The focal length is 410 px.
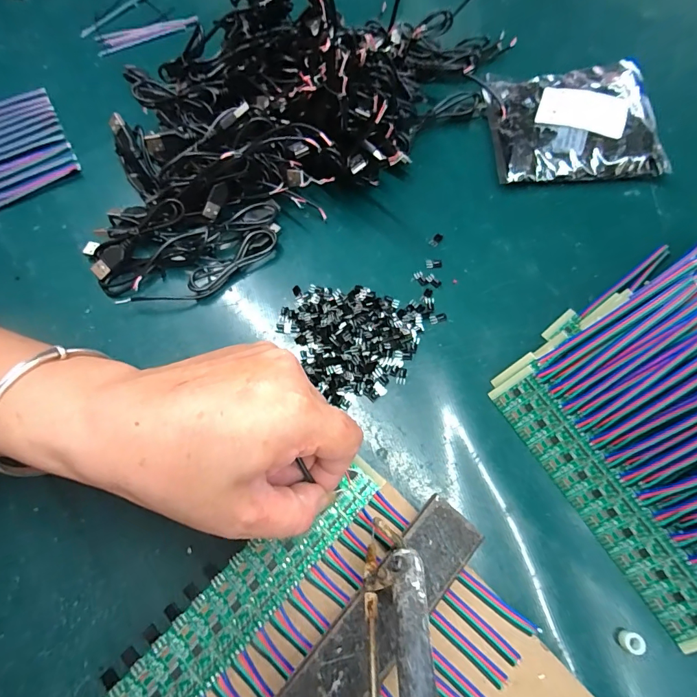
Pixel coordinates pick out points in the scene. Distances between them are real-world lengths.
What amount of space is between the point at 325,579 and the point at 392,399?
117 millimetres

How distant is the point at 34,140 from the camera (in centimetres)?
39.1

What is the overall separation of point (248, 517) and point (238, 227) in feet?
0.76

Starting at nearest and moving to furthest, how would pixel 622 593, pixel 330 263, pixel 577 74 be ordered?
pixel 622 593 → pixel 330 263 → pixel 577 74

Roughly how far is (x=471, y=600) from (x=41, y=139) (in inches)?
20.18

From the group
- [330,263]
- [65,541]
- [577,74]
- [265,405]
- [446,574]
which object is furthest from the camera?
[577,74]

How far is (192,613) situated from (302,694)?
0.213 ft

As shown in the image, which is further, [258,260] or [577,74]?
[577,74]

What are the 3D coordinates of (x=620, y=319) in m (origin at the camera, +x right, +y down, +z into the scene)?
(0.160, -0.017, 0.239)

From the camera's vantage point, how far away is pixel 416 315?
0.30 meters

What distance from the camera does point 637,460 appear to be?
228mm

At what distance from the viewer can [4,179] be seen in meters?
0.37

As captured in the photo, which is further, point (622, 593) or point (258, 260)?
point (258, 260)

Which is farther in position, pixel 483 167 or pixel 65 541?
pixel 483 167

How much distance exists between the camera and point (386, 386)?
0.924 feet

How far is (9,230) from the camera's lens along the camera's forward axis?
1.132 feet

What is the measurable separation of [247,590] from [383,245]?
252mm

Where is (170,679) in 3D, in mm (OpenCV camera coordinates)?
(-82, 153, 189)

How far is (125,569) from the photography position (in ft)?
0.79

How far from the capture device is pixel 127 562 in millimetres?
243

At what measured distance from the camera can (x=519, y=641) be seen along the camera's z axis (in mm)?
191

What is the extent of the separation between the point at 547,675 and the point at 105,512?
0.26 metres

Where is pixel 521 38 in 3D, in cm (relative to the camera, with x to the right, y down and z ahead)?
(17.4, -31.3, 41.2)
